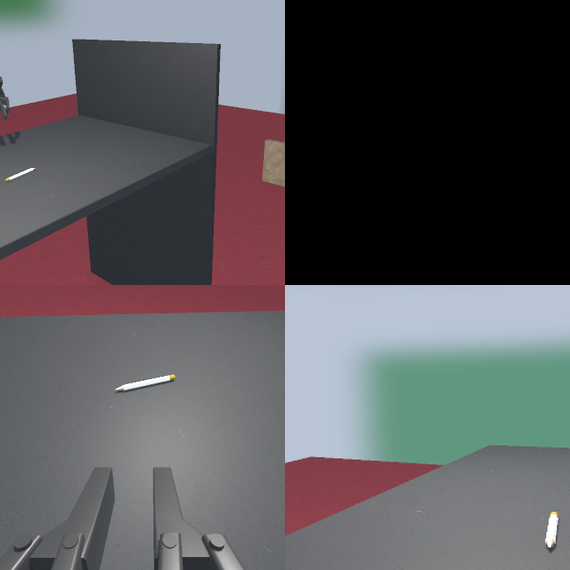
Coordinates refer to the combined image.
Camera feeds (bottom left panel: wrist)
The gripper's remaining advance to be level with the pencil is 10 inches.
